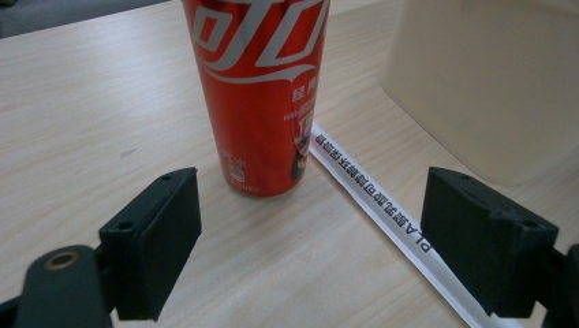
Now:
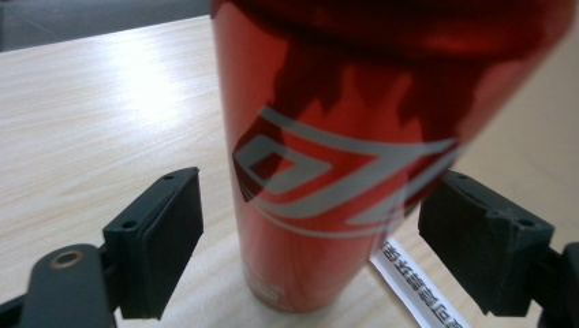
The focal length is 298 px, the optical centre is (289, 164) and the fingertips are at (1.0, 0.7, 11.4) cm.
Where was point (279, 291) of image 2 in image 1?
[243, 166]
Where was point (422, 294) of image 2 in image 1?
[357, 179]
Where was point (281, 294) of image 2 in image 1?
[246, 170]
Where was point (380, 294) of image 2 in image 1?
[329, 186]
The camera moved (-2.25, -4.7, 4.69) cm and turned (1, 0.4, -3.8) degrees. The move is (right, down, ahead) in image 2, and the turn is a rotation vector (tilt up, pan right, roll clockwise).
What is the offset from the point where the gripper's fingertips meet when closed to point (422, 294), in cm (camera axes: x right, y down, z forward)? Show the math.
In image 1: (357, 179)
Lens distortion: small
Corrected for the turn = (357, 179) rotated by (-1, -0.4, 3.8) degrees = (354, 189)
Shift in y = 189 - 294 = -105 px
Pixels from centre = 189 - 164 = 25 px
Depth = (focal length · move down - pixels from centre · move ahead) / shift = (298 · (-4.7) - 25 · 4.69) / (-105) = (-1400.6 - 117.25) / (-105) = -1517.85 / (-105) = 14.5 cm
Right of the camera = (x - centre x) · depth / focal length = (422 - 289) · 14.5 / 298 = 6.5 cm
Down from the camera = (y - centre y) · depth / focal length = (294 - 164) · 14.5 / 298 = 6.3 cm
Offset = (right, down, depth) - fingertips = (6.5, 6.3, 14.5) - (1.0, 0.7, 11.4) = (5.5, 5.6, 3.1) cm
Is that point where the fingertips would close? no
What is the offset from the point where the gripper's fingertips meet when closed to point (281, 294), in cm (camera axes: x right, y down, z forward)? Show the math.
In image 1: (246, 170)
Lens distortion: small
Corrected for the turn = (246, 170) rotated by (-1, -0.4, 3.8) degrees = (243, 172)
Shift in y = 172 - 294 = -122 px
Pixels from centre = 172 - 164 = 8 px
Depth = (focal length · move down - pixels from centre · move ahead) / shift = (298 · (-4.7) - 8 · 4.69) / (-122) = (-1400.6 - 37.52) / (-122) = -1438.12 / (-122) = 11.8 cm
Right of the camera = (x - centre x) · depth / focal length = (281 - 289) · 11.8 / 298 = -0.3 cm
Down from the camera = (y - centre y) · depth / focal length = (294 - 164) · 11.8 / 298 = 5.1 cm
Offset = (right, down, depth) - fingertips = (-0.3, 5.1, 11.8) - (1.0, 0.7, 11.4) = (-1.3, 4.4, 0.4) cm
Is that point where the fingertips would close? no
